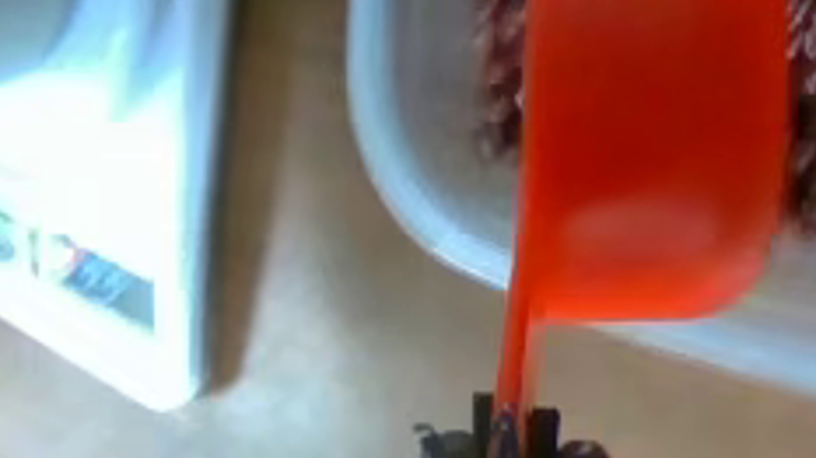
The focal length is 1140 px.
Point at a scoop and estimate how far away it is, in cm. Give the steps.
Position in the image: (653, 183)
Edges: (523, 135), (785, 156)
Span in the image = √((785 − 523)² + (156 − 135)²) = 263 px
Physical span ≈ 2.6 cm
Distance from the camera = focal length × physical span ÷ span in the image = 1140 × 2.6 ÷ 263 = 11.3 cm
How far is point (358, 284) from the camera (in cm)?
33.5
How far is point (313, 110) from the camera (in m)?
0.346
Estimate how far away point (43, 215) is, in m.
0.404
